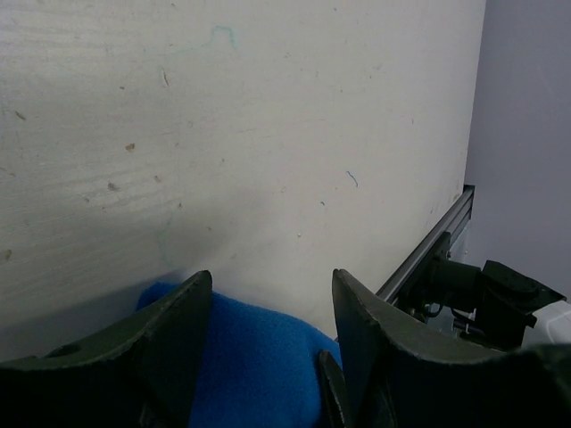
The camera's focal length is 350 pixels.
Give the depth of the surface at (314, 87) relative to the camera.
A: 342 millimeters
B: 564 millimeters
C: 928 millimeters
D: 208 millimeters
D
Can you tell if the surface at (149, 132) is more than 300 millimeters away from the camera?
A: Yes
B: No
B
I need to know which is nearer the camera, the surface at (209, 44) or the surface at (290, 309).
A: the surface at (290, 309)
B: the surface at (209, 44)
B
Can you see whether the surface at (395, 269) or the surface at (545, 226) is farther from the camera?
A: the surface at (545, 226)
B: the surface at (395, 269)
A
Where along the depth axis is the surface at (468, 52), counting from the camera?
A: 239 millimeters
B: 494 millimeters
C: 1021 millimeters
B
how far away is the surface at (209, 44) from the surface at (290, 309)
A: 162 millimeters
B: 318 millimeters
A
